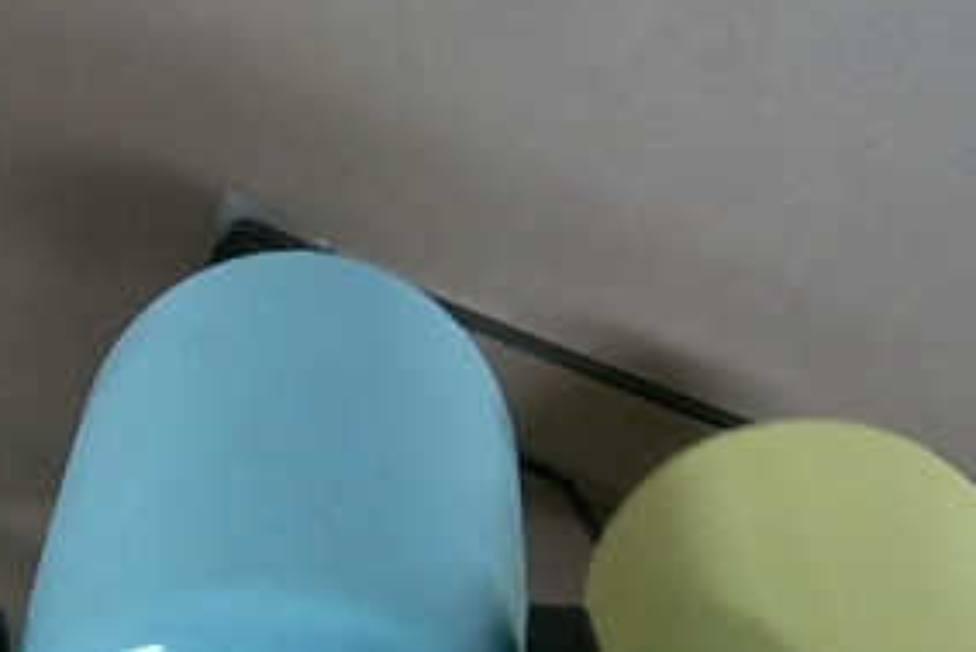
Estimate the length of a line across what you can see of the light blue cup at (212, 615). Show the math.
Physical span ≈ 5.3 cm
Edge pixels: (29, 615), (522, 615)
Apparent span = 522 - 29 = 493 px
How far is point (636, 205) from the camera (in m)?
0.311
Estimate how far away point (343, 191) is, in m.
0.312
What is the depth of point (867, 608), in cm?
19.8
